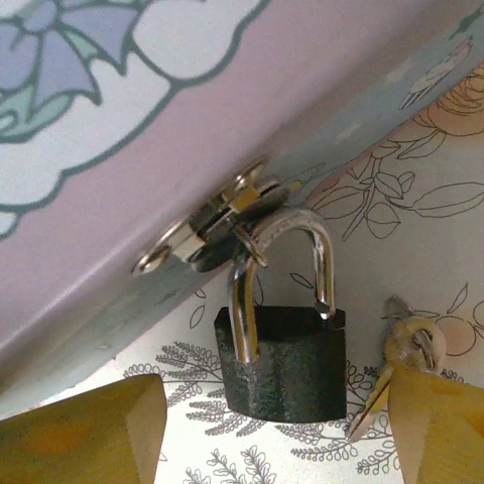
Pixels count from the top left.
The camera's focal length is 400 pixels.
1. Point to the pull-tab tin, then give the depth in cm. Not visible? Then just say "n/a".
n/a
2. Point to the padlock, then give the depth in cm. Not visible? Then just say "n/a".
column 282, row 363, 9 cm
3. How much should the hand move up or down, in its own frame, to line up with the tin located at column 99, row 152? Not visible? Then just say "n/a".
Approximately 6 cm up.
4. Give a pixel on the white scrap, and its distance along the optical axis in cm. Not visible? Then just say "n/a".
n/a
